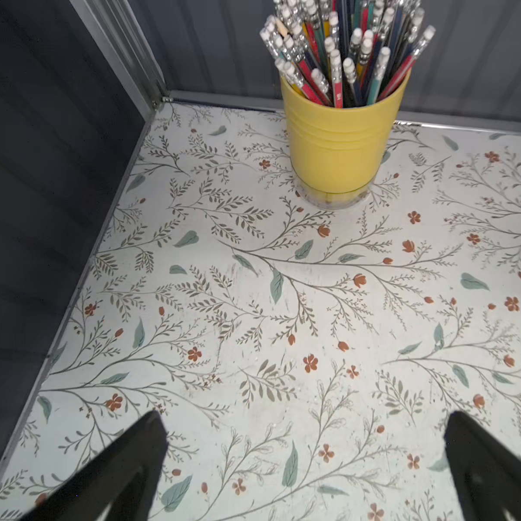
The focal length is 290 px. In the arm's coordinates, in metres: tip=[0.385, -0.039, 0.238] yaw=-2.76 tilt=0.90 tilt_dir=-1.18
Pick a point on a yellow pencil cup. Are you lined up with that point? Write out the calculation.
Yellow pencil cup: at (337, 138)
Going straight down, the gripper lands at: (306, 410)
Offset right in the picture ≈ 0.030 m
Offset up in the picture ≈ 0.203 m
Picture right, in the arm's axes = (cos(yaw), sin(yaw)) = (cos(-2.76), sin(-2.76)) = (-0.928, -0.372)
Picture up, in the arm's axes = (-sin(yaw), cos(yaw)) = (0.372, -0.928)
Move = offset right × picture right + offset up × picture up = 0.030 × (-0.928, -0.372) + 0.203 × (0.372, -0.928) = (0.048, -0.200) m
Target = tip + move = (0.385, -0.039) + (0.048, -0.200) = (0.433, -0.239) m
Length of the move = √(0.048² + (-0.200)²) = 0.206 m
Lined up (within 0.02 m)? 0.206 ≥ 0.02, so no
